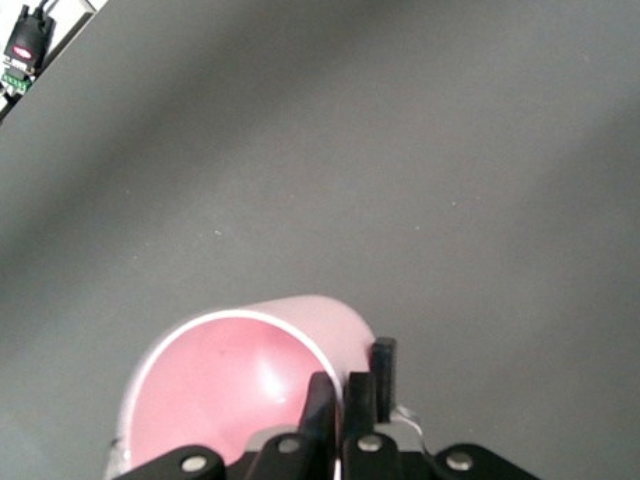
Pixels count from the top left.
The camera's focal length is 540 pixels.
what's the real distance the surface at (326, 31) to the surface at (0, 170)
Use a full sentence.
The surface at (326, 31) and the surface at (0, 170) sit about 39.9 centimeters from each other.
Tell me how far into the scene the surface at (417, 150) sits, measured from the camera. Use a full sentence.
The surface at (417, 150) appears at a camera distance of 50.4 centimeters.
How far away does the surface at (0, 170) sit from the point where this was shot? Use a full sentence.
Measured from the camera, the surface at (0, 170) is 62.7 centimeters away.
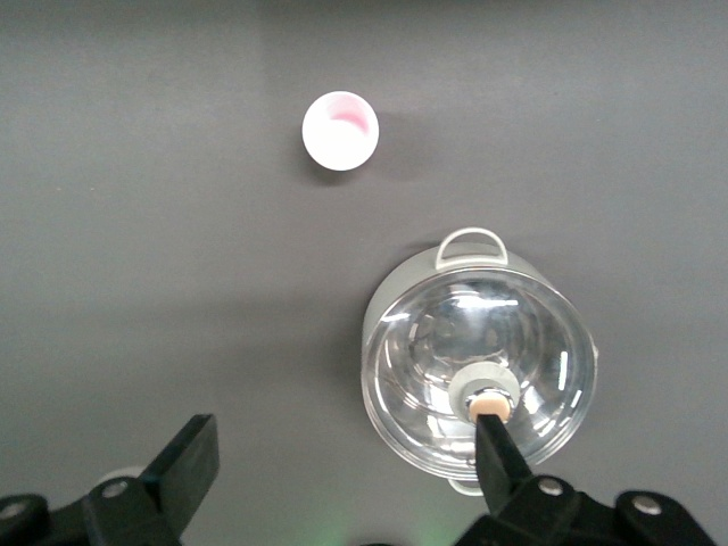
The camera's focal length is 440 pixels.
what's the real distance the surface at (381, 464) to the surface at (564, 485)
Use a full sentence.
The surface at (381, 464) and the surface at (564, 485) sit about 57.4 centimeters from each other.
Tell me how far into the scene the surface at (381, 464) sits, measured from the camera. Use a full sentence.
The surface at (381, 464) appears at a camera distance of 63.4 centimeters.
How far away does the surface at (265, 262) sit from the point where this was shot? Use a full sentence.
Measured from the camera, the surface at (265, 262) is 56.4 centimeters away.
